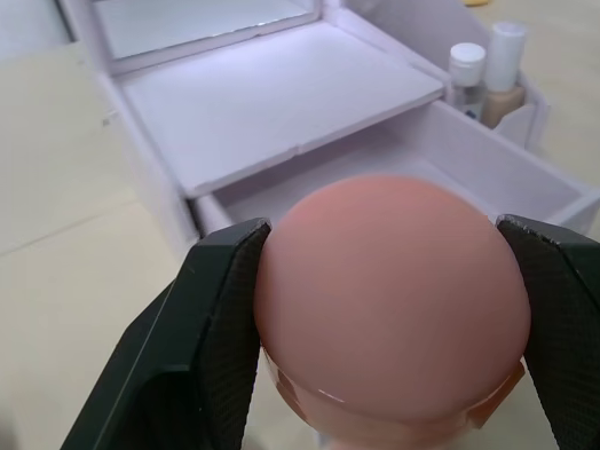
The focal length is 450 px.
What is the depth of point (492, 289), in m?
0.080
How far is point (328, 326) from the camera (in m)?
0.075
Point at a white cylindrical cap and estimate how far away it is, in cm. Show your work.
Position in the image: (510, 36)
Opposite edges: (498, 91), (511, 23)
Size in the image = √((511 - 498)² + (91 - 23)²) = 69 px
True size ≈ 4.7 cm
Depth = focal length × true size / size in the image = 450 × 4.7 / 69 = 30.7 cm
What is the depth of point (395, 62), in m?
0.277
